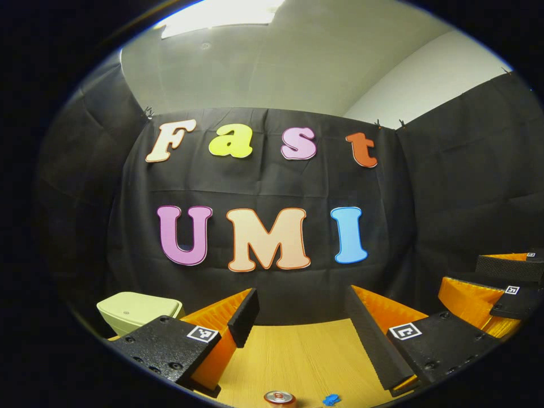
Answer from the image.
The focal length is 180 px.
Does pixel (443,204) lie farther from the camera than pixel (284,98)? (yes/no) no
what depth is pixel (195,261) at about 28.2 inches
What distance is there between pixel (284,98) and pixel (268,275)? about 86.2 inches
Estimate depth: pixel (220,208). about 30.5 inches
